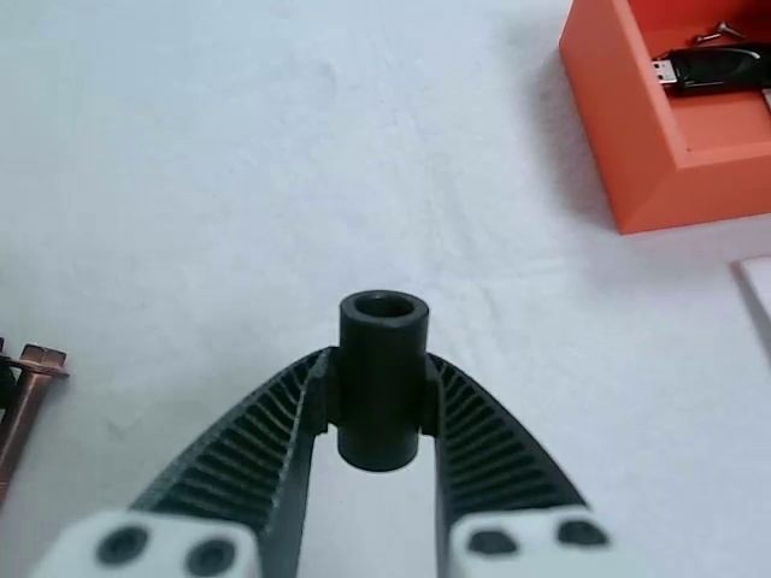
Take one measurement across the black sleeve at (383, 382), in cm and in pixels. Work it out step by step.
True span ≈ 4.5 cm
Edge pixels: (383, 290), (383, 471)
Apparent span = 471 - 290 = 181 px
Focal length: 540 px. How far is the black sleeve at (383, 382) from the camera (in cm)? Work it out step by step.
Depth = focal length · true span / apparent span = 540 · 4.5 / 181 = 13.4 cm
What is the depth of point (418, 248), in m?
0.225
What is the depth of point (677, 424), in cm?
19.8
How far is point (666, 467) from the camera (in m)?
0.193
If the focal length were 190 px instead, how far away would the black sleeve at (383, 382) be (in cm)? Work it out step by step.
Depth = focal length · true span / apparent span = 190 · 4.5 / 181 = 4.7 cm
